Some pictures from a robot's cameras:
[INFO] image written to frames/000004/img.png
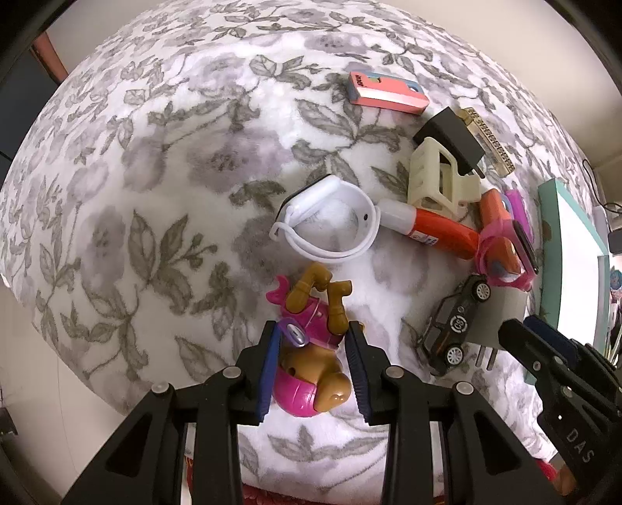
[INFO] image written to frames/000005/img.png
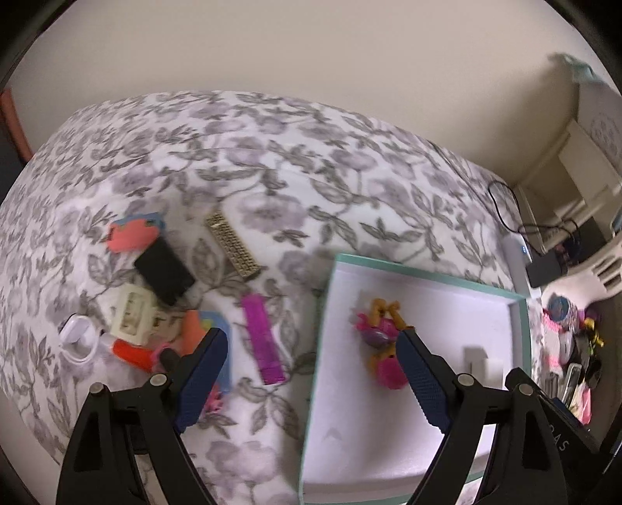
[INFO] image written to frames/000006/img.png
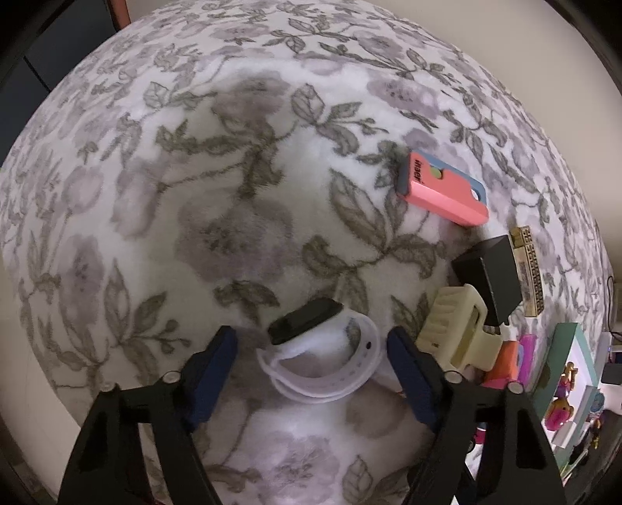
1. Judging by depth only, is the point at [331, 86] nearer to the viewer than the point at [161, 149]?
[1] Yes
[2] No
2
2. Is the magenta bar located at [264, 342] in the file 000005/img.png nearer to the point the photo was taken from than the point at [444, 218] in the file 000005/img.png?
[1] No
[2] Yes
2
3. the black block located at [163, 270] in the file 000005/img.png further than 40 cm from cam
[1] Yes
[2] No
2
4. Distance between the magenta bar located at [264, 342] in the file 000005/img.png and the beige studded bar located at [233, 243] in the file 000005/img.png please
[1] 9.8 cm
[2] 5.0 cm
1
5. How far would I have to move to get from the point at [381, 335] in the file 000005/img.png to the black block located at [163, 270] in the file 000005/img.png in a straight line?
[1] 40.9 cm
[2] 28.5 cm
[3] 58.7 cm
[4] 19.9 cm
4
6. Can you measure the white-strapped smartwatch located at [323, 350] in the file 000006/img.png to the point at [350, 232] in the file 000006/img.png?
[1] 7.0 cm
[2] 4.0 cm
1
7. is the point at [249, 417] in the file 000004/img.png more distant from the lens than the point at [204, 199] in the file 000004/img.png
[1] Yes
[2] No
2
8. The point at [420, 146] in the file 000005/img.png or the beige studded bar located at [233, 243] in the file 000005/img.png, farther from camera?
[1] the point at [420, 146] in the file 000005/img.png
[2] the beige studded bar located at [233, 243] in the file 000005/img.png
1
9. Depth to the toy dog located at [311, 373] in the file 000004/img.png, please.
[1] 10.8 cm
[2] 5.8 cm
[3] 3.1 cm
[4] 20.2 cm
1
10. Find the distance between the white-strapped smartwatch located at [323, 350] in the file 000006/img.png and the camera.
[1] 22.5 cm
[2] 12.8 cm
2
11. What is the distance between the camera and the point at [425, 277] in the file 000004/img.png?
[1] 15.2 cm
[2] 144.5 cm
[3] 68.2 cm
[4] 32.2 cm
1
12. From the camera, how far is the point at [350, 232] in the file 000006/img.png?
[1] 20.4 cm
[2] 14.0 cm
2
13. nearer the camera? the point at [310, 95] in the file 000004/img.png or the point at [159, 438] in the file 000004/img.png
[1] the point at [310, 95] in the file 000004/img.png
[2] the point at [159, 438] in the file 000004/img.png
2
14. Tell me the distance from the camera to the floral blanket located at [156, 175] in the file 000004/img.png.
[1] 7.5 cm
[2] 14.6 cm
2
